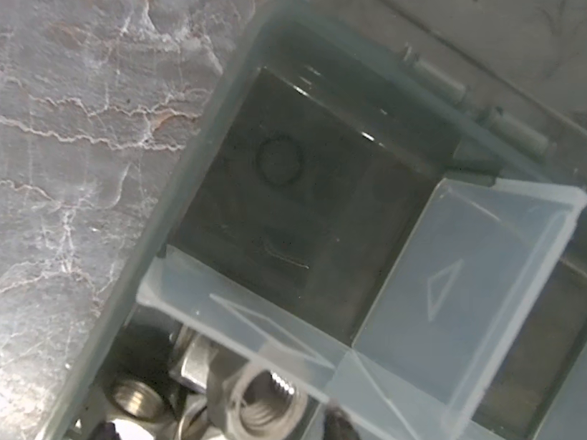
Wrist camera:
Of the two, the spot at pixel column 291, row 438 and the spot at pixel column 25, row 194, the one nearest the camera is the spot at pixel column 25, row 194.
